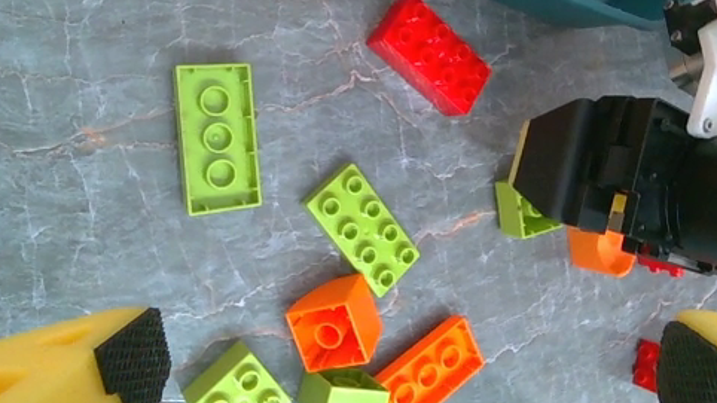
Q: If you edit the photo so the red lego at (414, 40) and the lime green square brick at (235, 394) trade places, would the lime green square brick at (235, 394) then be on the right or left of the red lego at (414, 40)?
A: Right
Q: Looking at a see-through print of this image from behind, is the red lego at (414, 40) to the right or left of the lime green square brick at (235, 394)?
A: Left
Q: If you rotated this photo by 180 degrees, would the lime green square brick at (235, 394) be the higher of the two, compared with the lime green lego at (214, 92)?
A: Yes
